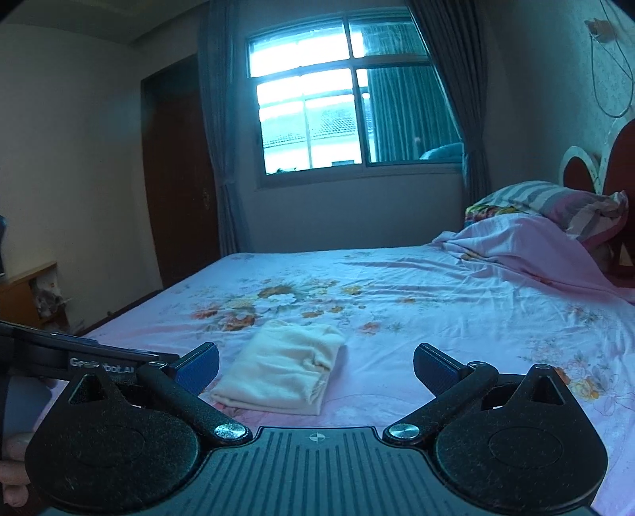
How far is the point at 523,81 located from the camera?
1441 mm

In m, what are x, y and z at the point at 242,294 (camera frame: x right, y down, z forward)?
(-0.264, 0.072, 1.036)

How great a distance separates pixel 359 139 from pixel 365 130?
3.56 inches

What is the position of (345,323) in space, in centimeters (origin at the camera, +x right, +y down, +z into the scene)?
(7.3, 12.2, 72.5)

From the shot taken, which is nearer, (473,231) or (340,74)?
(473,231)

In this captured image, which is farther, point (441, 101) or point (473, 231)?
point (441, 101)

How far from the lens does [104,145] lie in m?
2.12

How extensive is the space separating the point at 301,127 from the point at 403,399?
2.34 metres

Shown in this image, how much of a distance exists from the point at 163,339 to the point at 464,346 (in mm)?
759

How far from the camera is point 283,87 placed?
217.3 centimetres

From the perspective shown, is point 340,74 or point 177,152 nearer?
point 340,74

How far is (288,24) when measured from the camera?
1856 mm

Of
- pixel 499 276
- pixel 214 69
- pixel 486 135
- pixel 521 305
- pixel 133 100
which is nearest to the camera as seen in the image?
pixel 521 305

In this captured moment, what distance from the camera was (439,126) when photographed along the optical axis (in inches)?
81.53

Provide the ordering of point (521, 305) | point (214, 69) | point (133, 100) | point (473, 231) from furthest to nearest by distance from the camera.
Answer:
1. point (133, 100)
2. point (214, 69)
3. point (473, 231)
4. point (521, 305)

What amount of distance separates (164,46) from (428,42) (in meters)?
2.58

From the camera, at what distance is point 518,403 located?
0.190 feet

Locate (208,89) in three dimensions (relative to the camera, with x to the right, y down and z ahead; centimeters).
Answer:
(-89.4, -153.8, 199.7)

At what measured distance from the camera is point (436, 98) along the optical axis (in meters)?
1.98

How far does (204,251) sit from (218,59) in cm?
174.6

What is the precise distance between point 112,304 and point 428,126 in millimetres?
3231

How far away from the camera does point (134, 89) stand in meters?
2.28

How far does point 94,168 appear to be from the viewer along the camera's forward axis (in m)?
2.06
